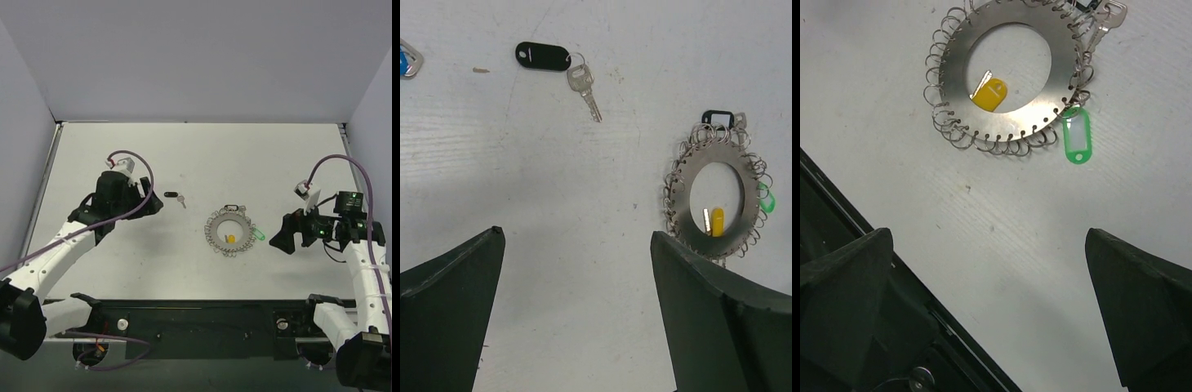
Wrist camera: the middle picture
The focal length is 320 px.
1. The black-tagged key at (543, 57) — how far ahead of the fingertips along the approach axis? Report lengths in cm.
roughly 17.8cm
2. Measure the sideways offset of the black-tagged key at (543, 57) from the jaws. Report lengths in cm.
left 3.3cm
